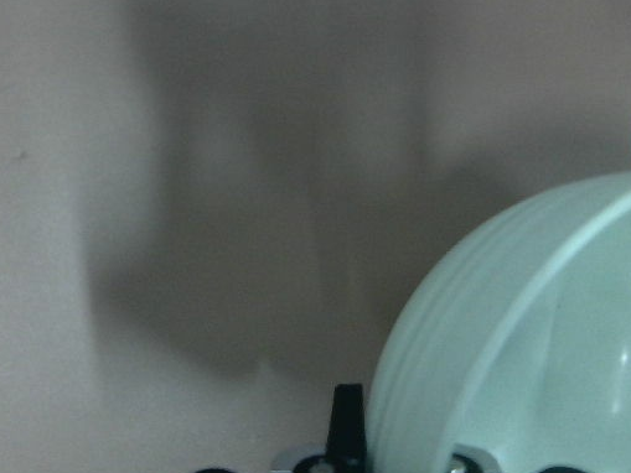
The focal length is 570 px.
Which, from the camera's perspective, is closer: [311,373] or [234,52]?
[234,52]

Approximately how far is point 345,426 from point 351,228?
0.183 feet

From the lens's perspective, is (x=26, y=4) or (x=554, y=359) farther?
(x=554, y=359)

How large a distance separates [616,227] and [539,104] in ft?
0.137

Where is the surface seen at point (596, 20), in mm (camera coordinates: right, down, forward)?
(83, -64, 166)

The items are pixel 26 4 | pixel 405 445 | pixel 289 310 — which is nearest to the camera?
pixel 405 445

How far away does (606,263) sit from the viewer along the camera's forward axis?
0.167 meters

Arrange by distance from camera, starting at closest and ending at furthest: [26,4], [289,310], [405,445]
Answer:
[405,445] < [26,4] < [289,310]

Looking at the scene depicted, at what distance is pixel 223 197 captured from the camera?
15.7 cm

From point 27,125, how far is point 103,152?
0.062ft

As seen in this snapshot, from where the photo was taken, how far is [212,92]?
0.151 metres

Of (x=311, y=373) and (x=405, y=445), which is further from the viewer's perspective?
(x=311, y=373)

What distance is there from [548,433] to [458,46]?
124 millimetres

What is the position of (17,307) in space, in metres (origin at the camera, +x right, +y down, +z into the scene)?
(-0.078, 0.019, 0.154)

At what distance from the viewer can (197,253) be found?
0.523 feet

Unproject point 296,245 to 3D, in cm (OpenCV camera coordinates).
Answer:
(-0.5, 0.3, 16.4)

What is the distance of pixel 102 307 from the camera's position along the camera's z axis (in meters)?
0.158

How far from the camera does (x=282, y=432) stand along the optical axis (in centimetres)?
17.5

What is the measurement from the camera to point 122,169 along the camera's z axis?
151mm

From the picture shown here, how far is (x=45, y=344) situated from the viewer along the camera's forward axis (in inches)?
6.20

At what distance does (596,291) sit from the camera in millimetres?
172

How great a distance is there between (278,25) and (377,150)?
0.142 feet

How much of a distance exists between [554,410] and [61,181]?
6.31 inches
